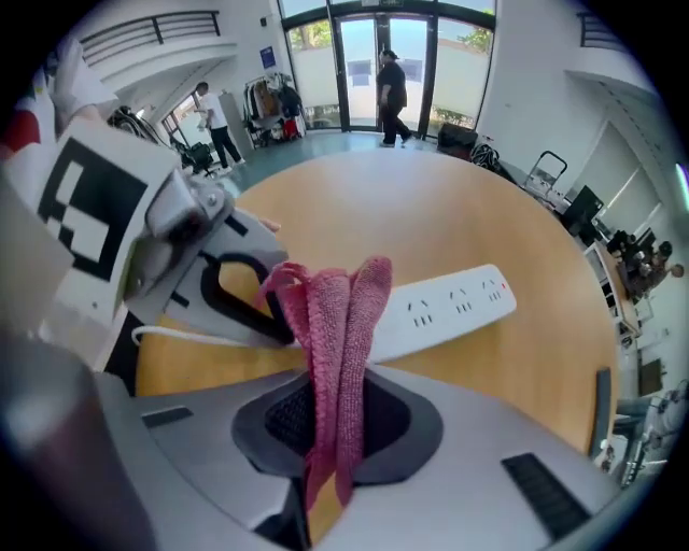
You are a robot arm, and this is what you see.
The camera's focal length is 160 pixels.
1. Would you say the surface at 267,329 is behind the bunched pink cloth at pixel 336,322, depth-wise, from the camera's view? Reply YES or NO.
YES
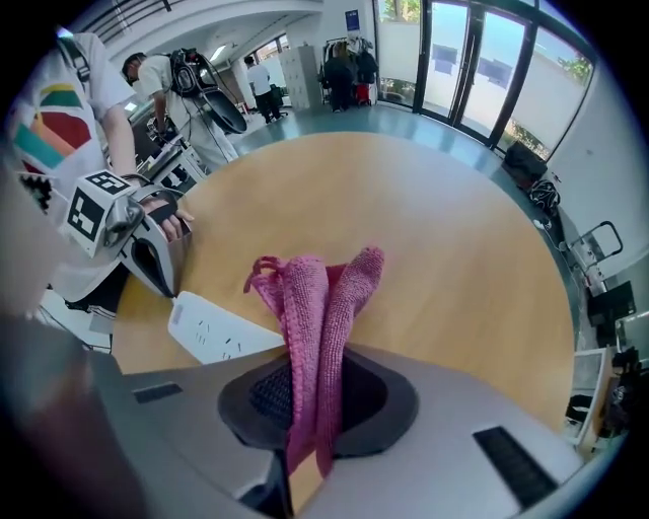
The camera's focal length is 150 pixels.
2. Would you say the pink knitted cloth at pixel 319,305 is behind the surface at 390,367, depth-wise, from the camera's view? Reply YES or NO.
YES
